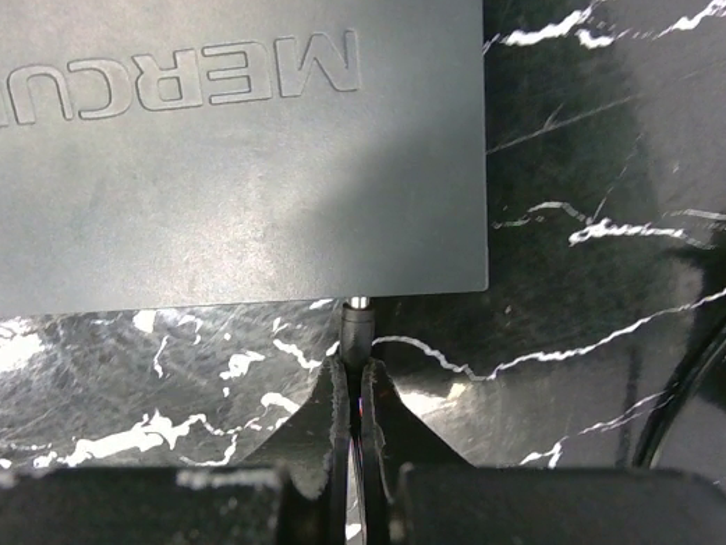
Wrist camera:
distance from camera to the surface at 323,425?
9.5 centimeters.
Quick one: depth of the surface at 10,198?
11.9 centimeters.
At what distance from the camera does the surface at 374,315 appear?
13.7 centimeters.
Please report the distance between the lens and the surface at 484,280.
11.8 centimeters.
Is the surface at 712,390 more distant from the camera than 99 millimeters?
Yes.
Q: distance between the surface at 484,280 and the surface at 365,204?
3.0 centimeters.
